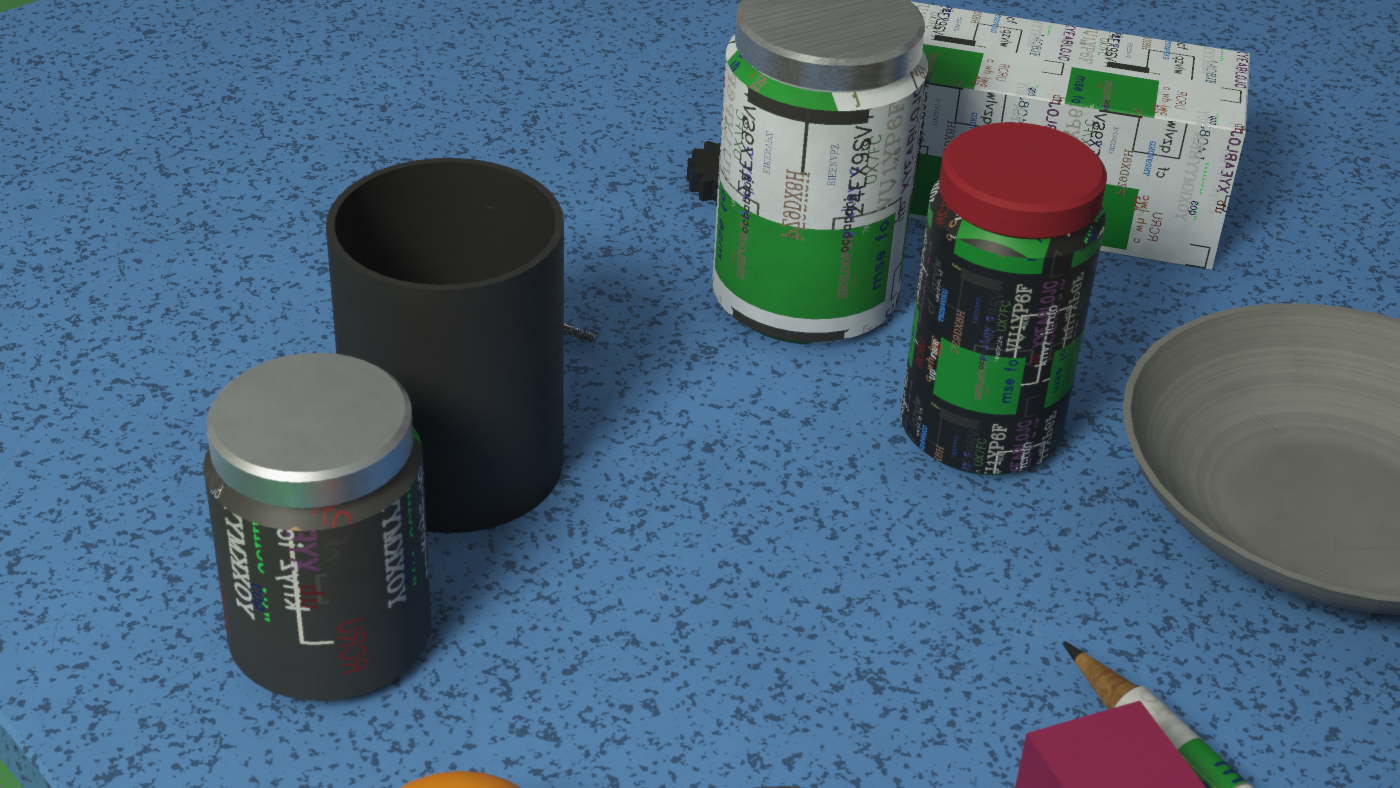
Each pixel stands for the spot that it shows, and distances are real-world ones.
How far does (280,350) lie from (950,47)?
1.080ft

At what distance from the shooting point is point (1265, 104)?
1.045 meters

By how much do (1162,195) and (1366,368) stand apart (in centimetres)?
12.4

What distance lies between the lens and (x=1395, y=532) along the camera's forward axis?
78.4cm

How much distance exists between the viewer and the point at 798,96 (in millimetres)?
791

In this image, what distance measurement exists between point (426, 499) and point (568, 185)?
0.807 feet

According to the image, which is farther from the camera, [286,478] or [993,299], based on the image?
[993,299]

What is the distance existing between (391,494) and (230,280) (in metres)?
0.267

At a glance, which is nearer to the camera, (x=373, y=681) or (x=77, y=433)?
(x=373, y=681)

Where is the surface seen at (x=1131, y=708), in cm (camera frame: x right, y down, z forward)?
(13.8, 10.1, 65.4)

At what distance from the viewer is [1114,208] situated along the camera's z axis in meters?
0.917

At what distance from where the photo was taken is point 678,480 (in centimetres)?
79.5

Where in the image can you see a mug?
[460,334]

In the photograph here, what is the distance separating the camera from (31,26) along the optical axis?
3.447 feet

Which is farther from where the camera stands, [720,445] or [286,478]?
[720,445]

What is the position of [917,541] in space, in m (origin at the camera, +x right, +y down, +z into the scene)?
(0.083, 0.056, 0.774)

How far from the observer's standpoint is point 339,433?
2.124 ft

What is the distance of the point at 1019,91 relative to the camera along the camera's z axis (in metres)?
0.896
